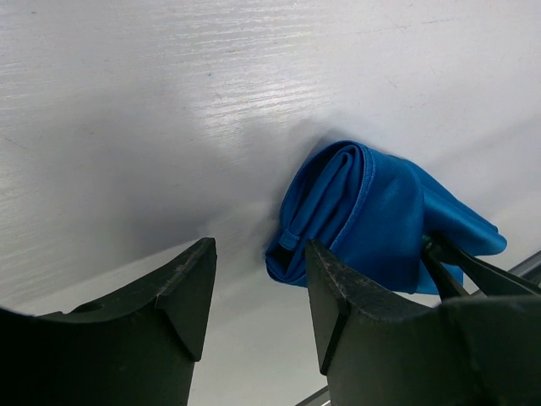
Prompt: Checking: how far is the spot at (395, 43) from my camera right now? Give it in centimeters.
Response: 15.5 centimeters

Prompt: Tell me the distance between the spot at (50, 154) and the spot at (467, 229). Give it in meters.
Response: 0.241 meters

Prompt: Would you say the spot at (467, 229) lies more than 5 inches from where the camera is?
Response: yes

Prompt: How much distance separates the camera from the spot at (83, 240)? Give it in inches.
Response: 5.1 inches

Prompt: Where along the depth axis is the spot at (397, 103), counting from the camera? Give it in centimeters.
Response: 17.6 centimeters

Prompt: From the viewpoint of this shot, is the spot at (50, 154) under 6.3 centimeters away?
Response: no

